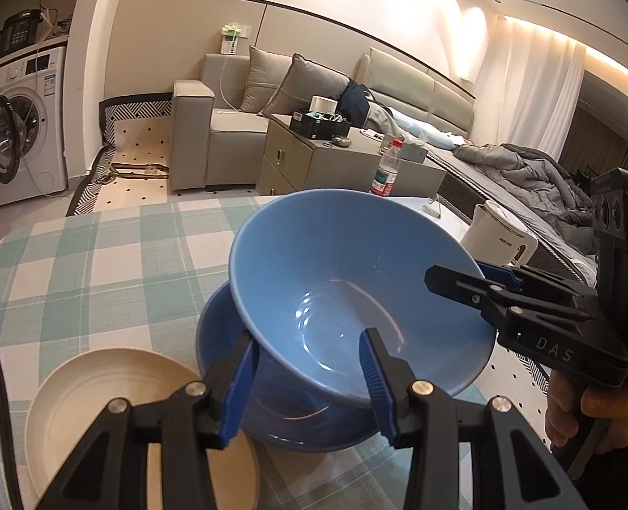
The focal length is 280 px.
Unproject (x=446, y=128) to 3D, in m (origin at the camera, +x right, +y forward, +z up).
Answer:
(1.509, 2.642, 1.461)

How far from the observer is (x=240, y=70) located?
1.462m

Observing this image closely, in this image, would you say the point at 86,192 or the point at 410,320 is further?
the point at 86,192

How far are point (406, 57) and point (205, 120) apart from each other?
2.089 metres

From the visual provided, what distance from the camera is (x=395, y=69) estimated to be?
6.392 ft

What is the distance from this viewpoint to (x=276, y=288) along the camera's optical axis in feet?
0.597

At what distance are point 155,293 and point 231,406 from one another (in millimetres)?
278

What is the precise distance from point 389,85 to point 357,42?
1.608 feet

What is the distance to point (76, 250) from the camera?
0.297 metres

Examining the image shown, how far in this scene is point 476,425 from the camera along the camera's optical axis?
61mm

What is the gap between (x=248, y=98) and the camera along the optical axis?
1527 mm

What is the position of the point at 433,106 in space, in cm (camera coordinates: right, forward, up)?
(124.9, 238.2, 157.0)

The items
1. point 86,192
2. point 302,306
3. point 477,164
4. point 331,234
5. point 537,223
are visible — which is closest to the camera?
point 302,306

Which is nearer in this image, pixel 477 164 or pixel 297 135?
pixel 297 135

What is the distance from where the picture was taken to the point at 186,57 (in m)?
1.337

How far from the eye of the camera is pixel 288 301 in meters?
0.189

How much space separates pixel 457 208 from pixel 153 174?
6.025 ft

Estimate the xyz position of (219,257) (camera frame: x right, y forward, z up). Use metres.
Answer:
(-0.135, 0.378, -0.002)

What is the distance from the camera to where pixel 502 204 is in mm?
1270

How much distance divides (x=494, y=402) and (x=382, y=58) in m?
2.533

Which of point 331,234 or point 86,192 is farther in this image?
point 86,192

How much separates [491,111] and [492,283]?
366.4cm

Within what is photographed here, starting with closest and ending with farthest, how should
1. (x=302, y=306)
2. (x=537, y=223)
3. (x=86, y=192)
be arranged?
1. (x=302, y=306)
2. (x=86, y=192)
3. (x=537, y=223)
